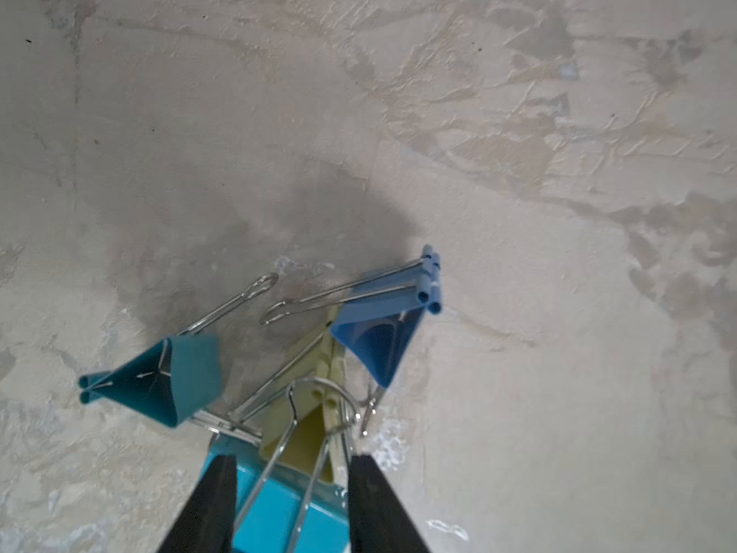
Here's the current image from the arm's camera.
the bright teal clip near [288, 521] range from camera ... 11.6 cm
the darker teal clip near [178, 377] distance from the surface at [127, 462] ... 6.2 cm
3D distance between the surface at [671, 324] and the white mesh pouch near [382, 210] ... not in frame
